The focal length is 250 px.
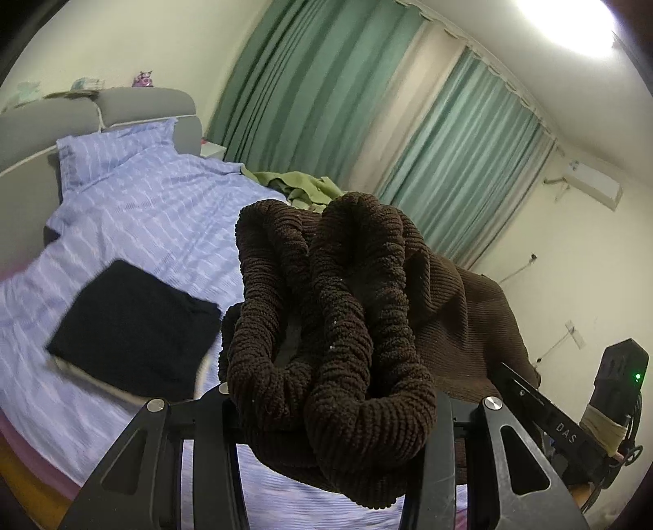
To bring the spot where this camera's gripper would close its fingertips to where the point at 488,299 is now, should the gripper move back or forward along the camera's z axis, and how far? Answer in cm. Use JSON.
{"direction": "forward", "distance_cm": 5.5}

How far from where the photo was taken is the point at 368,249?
0.08 meters

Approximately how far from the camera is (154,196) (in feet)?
2.11

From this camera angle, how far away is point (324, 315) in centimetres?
7.7

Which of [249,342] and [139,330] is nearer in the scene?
[249,342]

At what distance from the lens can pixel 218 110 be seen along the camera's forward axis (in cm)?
181.9

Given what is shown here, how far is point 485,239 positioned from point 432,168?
116.9 centimetres

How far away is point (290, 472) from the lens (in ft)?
0.23

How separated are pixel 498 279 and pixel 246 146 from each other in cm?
314.7

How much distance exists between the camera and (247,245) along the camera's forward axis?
94 mm

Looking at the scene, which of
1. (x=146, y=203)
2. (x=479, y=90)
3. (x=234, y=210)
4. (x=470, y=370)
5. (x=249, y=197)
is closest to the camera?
(x=470, y=370)

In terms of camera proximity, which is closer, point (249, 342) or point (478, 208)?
point (249, 342)

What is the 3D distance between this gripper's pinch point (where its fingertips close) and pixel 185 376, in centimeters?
33.9

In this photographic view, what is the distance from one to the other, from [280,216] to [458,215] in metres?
2.83

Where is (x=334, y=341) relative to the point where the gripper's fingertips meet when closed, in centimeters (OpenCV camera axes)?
(0.3, -1.6, -6.0)

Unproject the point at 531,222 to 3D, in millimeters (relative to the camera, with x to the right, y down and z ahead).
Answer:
(2539, -671, 2243)

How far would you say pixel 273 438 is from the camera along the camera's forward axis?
0.06 metres

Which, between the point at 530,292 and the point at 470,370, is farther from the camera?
the point at 530,292

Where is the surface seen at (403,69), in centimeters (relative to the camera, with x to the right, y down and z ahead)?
(71.2, -186.5, 158.6)

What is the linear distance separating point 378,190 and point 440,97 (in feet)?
3.81

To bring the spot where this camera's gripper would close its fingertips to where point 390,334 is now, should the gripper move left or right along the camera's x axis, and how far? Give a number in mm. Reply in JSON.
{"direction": "right", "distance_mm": 20}

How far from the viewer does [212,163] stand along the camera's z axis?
44.97 inches

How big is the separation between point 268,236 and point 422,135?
244.1cm

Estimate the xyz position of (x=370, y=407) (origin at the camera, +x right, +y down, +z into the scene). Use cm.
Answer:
(1.2, 3.4, 5.8)

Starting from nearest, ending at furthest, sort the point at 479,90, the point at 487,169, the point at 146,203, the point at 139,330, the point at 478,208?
the point at 139,330 → the point at 146,203 → the point at 479,90 → the point at 487,169 → the point at 478,208

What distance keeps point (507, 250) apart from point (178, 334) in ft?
10.92

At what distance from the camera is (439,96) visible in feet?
5.55
